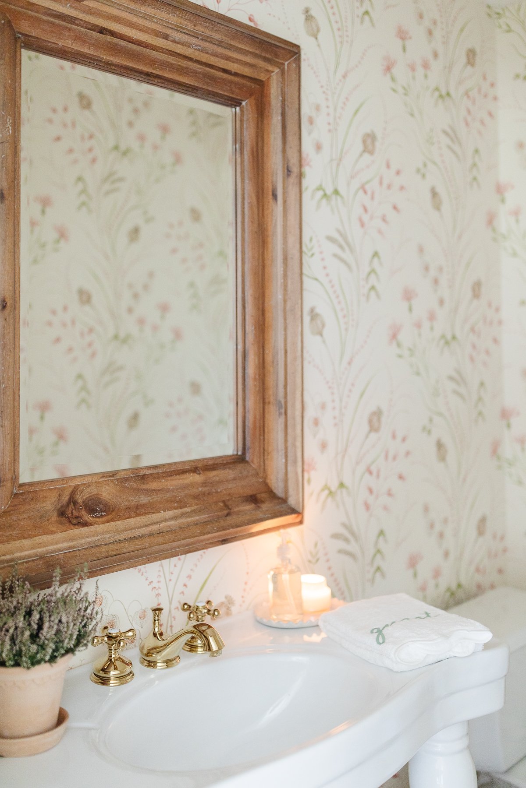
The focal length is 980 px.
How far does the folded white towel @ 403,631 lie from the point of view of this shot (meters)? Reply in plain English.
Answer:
About 1.43 m from the camera.
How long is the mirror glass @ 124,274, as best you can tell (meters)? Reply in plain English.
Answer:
That's around 0.59 m.
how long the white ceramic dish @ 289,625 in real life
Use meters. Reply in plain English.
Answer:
It measures roughly 0.14 m.
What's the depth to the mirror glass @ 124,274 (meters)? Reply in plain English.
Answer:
Somewhere near 1.49 m.
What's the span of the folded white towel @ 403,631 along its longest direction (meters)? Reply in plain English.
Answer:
Maybe 0.25 m.
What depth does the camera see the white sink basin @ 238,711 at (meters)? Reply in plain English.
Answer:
Approximately 1.43 m.
